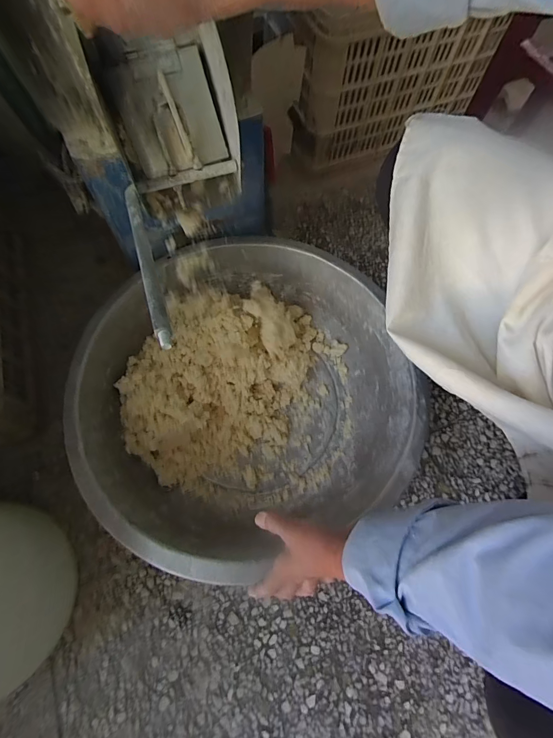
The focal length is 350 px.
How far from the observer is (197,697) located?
1.564ft

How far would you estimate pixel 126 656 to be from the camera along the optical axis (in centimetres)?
49.2

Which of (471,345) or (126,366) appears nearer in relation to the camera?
(471,345)

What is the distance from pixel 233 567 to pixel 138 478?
204mm

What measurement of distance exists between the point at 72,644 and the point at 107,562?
106 millimetres

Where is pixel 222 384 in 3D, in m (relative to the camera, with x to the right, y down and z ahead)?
(-0.090, 0.026, 0.581)

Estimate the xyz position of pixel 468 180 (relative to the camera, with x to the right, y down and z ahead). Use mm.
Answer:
(211, -206, 380)

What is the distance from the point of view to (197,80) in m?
0.363

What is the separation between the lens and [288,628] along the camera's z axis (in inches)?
20.49

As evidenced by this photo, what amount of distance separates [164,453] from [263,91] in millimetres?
755

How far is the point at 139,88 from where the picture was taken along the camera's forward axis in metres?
0.344

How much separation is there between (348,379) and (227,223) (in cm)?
35.7

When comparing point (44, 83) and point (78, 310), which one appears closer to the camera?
point (44, 83)

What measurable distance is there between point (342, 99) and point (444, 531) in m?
0.821

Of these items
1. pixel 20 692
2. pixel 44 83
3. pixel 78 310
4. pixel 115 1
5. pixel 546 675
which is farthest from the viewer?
pixel 78 310

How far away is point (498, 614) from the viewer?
20.9cm

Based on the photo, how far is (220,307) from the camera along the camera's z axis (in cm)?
56.6

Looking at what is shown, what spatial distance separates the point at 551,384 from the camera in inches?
13.14

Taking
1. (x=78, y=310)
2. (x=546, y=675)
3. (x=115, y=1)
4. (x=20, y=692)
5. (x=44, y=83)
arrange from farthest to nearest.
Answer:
(x=78, y=310) > (x=20, y=692) > (x=44, y=83) > (x=115, y=1) > (x=546, y=675)

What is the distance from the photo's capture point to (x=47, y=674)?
47.5cm

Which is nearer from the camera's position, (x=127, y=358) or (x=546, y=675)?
(x=546, y=675)

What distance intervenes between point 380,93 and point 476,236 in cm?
57.5

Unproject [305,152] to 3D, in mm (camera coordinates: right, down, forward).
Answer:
(71, -532, 851)
